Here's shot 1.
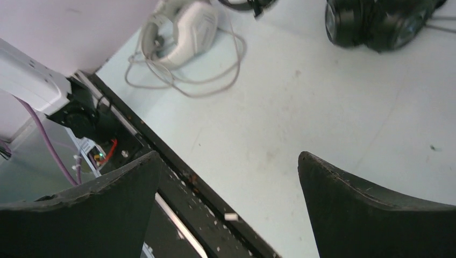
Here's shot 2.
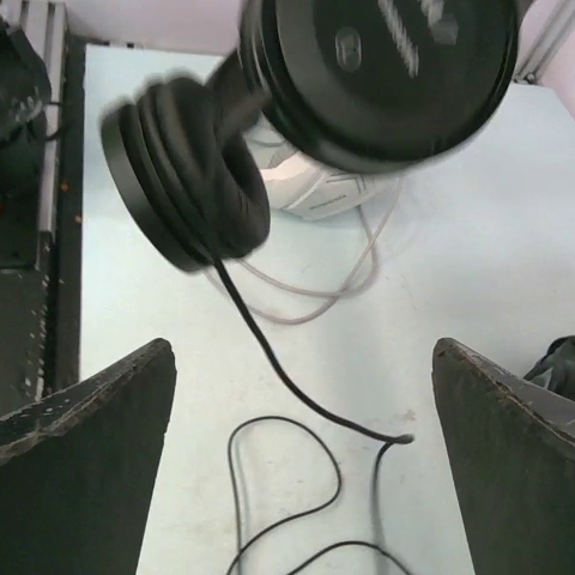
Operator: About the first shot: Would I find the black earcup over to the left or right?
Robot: right
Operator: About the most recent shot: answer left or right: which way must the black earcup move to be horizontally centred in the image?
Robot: right
